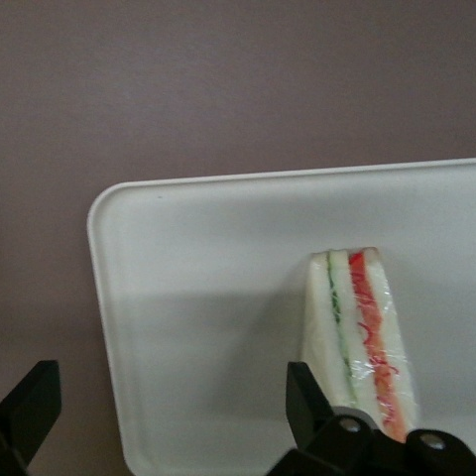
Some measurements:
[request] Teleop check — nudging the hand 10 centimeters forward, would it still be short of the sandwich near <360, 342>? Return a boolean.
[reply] False
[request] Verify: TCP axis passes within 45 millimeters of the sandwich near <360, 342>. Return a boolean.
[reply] False
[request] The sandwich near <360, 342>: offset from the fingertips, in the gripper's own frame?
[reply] 10.9 centimeters to the right, then 2.1 centimeters down, then 7.1 centimeters forward
